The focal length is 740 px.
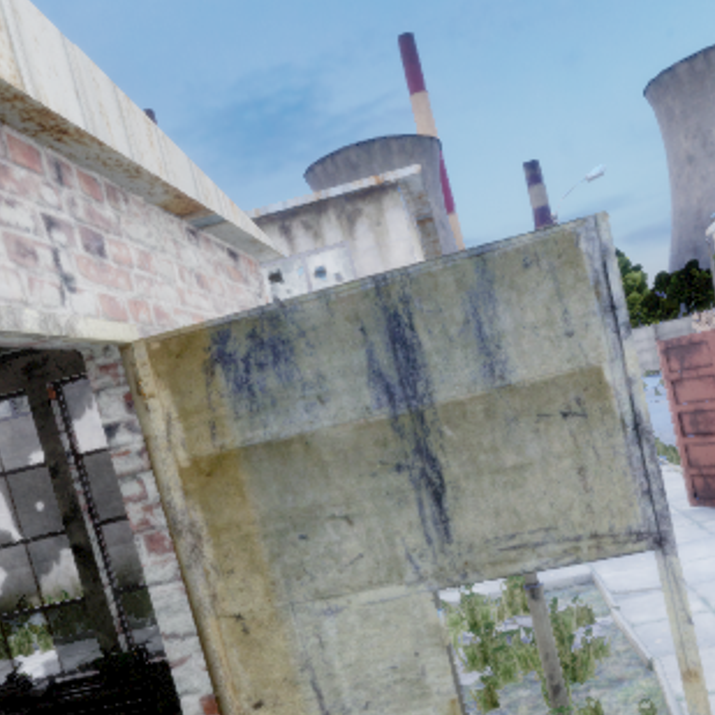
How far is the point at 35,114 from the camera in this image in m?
3.84

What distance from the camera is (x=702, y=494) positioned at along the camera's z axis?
40.7ft

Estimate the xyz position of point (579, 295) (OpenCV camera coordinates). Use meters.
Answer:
(1.16, -0.31, 3.84)

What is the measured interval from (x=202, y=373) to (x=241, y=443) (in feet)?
1.49

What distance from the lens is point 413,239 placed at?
19124mm

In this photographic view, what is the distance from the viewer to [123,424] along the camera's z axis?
4.49 meters

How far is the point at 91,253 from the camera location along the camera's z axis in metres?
4.36

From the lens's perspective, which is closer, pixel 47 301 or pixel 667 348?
pixel 47 301

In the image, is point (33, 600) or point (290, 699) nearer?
point (290, 699)

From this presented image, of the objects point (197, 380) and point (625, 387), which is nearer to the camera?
point (625, 387)

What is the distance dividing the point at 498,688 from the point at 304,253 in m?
12.4

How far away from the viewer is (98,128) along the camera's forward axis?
4307 mm

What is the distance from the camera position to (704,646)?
714 centimetres

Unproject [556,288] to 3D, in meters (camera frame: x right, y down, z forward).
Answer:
(1.04, -0.34, 3.87)

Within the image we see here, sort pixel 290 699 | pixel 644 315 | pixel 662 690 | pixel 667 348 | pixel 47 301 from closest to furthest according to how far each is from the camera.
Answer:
pixel 47 301
pixel 290 699
pixel 662 690
pixel 667 348
pixel 644 315

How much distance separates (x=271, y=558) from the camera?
4.24m

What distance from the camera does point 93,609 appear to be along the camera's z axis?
26.1ft

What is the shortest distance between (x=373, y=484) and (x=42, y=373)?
17.2 ft

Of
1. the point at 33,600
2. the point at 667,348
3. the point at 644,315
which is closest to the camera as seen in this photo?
the point at 667,348

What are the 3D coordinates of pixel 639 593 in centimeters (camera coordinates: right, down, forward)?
(373, 312, 919)

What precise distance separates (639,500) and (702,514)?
32.4 feet

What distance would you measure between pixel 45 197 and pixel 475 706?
6.03 metres

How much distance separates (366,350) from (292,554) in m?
1.25
